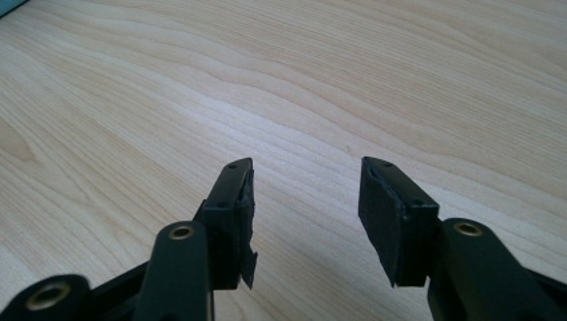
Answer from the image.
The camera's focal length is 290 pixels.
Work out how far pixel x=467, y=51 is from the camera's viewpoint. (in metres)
0.200
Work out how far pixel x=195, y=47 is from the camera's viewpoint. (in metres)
0.212
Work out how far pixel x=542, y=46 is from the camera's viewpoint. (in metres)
0.199
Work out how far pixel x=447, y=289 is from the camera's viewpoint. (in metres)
0.063
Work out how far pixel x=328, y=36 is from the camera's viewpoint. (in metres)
0.212
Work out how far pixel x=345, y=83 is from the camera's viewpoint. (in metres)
0.190
